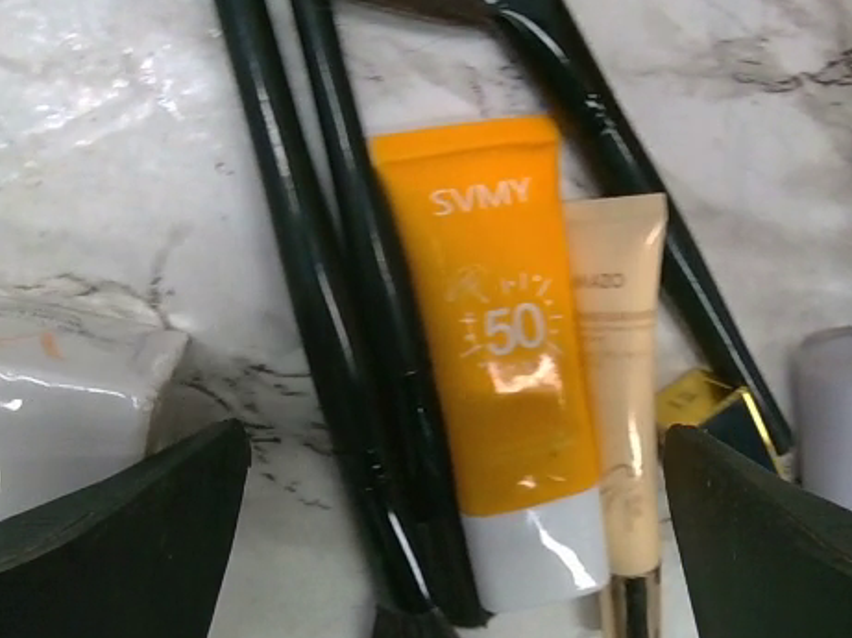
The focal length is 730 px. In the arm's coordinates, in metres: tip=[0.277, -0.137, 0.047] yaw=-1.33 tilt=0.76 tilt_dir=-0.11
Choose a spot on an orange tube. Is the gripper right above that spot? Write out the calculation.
Orange tube: pixel (485, 359)
Spot straight below the gripper: (429, 415)
Gap right in the image ≈ 0.013 m
Gap up in the image ≈ 0.013 m
Image right, in the arm's axes = (cos(yaw), sin(yaw)) = (cos(-1.33), sin(-1.33)) = (0.238, -0.971)
Image up, in the arm's axes = (-sin(yaw), cos(yaw)) = (0.971, 0.238)
Move = gap right * image right + gap up * image up = 0.013 * (0.238, -0.971) + 0.013 * (0.971, 0.238) = (0.016, -0.010) m
Target = tip + move = (0.277, -0.137) + (0.016, -0.010) = (0.293, -0.147) m
Length of the move = sqrt(0.016^2 + (-0.010)^2) = 0.019 m
Lined up (within 0.02 m)? 0.019 < 0.02, so yes
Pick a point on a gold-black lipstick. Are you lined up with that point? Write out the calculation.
Gold-black lipstick: pixel (725, 415)
Spot straight below the gripper: (429, 415)
Gap right in the image ≈ 0.075 m
Gap up in the image ≈ -0.004 m
Image right, in the arm's axes = (cos(yaw), sin(yaw)) = (cos(-1.33), sin(-1.33)) = (0.238, -0.971)
Image up, in the arm's axes = (-sin(yaw), cos(yaw)) = (0.971, 0.238)
Move = gap right * image right + gap up * image up = 0.075 * (0.238, -0.971) + (-0.004) * (0.971, 0.238) = (0.014, -0.074) m
Target = tip + move = (0.277, -0.137) + (0.014, -0.074) = (0.291, -0.211) m
Length of the move = sqrt(0.014^2 + (-0.074)^2) = 0.075 m
Lined up (within 0.02 m)? 0.075 >= 0.02, so no
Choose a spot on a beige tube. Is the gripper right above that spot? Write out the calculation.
Beige tube: pixel (621, 433)
Spot straight below the gripper: (429, 415)
Gap right in the image ≈ 0.048 m
Gap up in the image ≈ -0.008 m
Image right, in the arm's axes = (cos(yaw), sin(yaw)) = (cos(-1.33), sin(-1.33)) = (0.238, -0.971)
Image up, in the arm's axes = (-sin(yaw), cos(yaw)) = (0.971, 0.238)
Move = gap right * image right + gap up * image up = 0.048 * (0.238, -0.971) + (-0.008) * (0.971, 0.238) = (0.004, -0.049) m
Target = tip + move = (0.277, -0.137) + (0.004, -0.049) = (0.281, -0.186) m
Length of the move = sqrt(0.004^2 + (-0.049)^2) = 0.049 m
Lined up (within 0.02 m)? 0.049 >= 0.02, so no
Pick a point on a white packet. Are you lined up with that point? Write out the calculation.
White packet: pixel (0, 433)
Spot straight below the gripper: (429, 415)
Gap right in the image ≈ -0.077 m
Gap up in the image ≈ 0.012 m (as if seen from straight overhead; perspective puts the point's pixel below the landing spot)
Image right, in the arm's axes = (cos(yaw), sin(yaw)) = (cos(-1.33), sin(-1.33)) = (0.238, -0.971)
Image up, in the arm's axes = (-sin(yaw), cos(yaw)) = (0.971, 0.238)
Move = gap right * image right + gap up * image up = -0.077 * (0.238, -0.971) + 0.012 * (0.971, 0.238) = (-0.007, 0.078) m
Target = tip + move = (0.277, -0.137) + (-0.007, 0.078) = (0.270, -0.059) m
Length of the move = sqrt((-0.007)^2 + 0.078^2) = 0.078 m
Lined up (within 0.02 m)? 0.078 >= 0.02, so no
